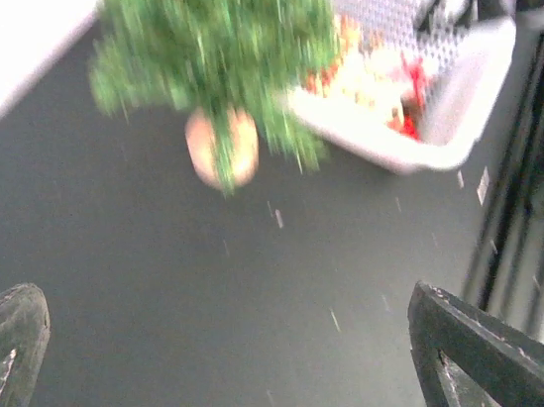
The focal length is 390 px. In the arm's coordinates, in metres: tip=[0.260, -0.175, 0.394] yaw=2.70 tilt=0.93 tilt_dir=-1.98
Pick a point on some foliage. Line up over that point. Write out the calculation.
Foliage: at (219, 28)
Where the gripper would land: (247, 361)
Gap right in the picture: about -0.016 m
Gap up in the picture: about 0.216 m
Picture right, in the arm's axes = (cos(yaw), sin(yaw)) = (cos(2.70), sin(2.70)) = (-0.904, 0.427)
Picture up, in the arm's axes = (-sin(yaw), cos(yaw)) = (-0.427, -0.904)
Move = gap right * picture right + gap up * picture up = -0.016 * (-0.904, 0.427) + 0.216 * (-0.427, -0.904) = (-0.078, -0.202) m
Target = tip + move = (0.260, -0.175) + (-0.078, -0.202) = (0.182, -0.377) m
Distance to move = sqrt((-0.078)^2 + (-0.202)^2) = 0.217 m
Lined up already (within 0.02 m)? 0.217 >= 0.02, so no
